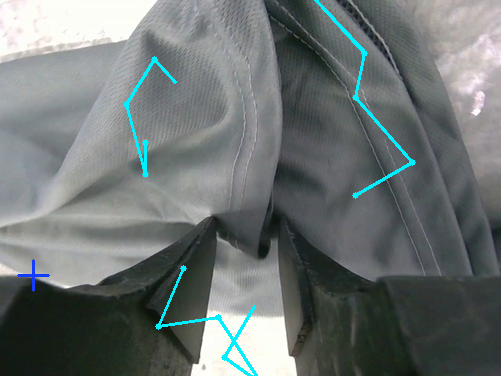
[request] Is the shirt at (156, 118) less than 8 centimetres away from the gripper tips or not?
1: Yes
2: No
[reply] 1
